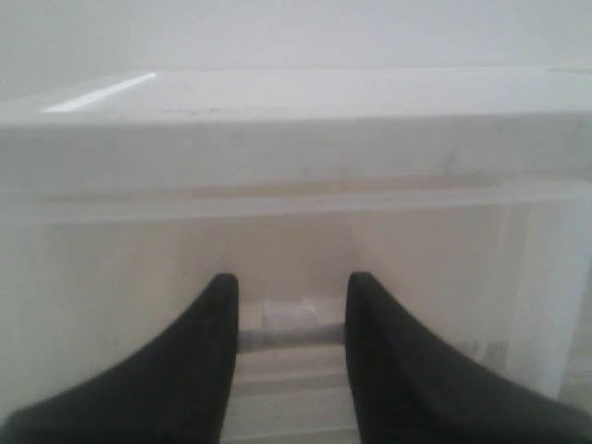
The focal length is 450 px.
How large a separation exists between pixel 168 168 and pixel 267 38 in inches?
9.44

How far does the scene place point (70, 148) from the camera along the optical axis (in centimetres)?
11.4

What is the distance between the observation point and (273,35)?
332 millimetres

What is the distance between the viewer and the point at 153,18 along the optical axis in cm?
31.5

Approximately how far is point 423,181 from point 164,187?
7.4cm

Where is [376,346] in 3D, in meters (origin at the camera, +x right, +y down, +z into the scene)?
(0.016, 0.029, 0.090)

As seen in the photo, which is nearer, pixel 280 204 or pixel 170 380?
pixel 170 380

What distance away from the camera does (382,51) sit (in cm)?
35.3

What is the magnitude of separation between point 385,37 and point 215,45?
0.13 m

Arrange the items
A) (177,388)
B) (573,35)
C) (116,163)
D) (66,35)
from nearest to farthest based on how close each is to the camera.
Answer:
(177,388)
(116,163)
(66,35)
(573,35)

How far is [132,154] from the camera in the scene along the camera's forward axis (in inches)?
4.60

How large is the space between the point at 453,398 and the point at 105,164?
9.6 centimetres

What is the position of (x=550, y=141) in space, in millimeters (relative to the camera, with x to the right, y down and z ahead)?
(73, -17, 132)

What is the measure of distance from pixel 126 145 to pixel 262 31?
24.1cm

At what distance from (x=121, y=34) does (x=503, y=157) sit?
0.28 metres

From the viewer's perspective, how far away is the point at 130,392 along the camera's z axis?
63 millimetres

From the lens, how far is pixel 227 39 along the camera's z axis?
329 mm

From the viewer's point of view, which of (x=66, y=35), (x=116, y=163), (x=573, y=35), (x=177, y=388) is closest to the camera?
(x=177, y=388)

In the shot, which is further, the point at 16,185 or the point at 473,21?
the point at 473,21

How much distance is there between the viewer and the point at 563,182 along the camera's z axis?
14.4 centimetres

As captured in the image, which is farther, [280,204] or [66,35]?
[66,35]

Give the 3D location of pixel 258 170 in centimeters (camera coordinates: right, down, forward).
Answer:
(-1.0, -0.8, 12.4)

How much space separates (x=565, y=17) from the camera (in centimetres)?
36.8
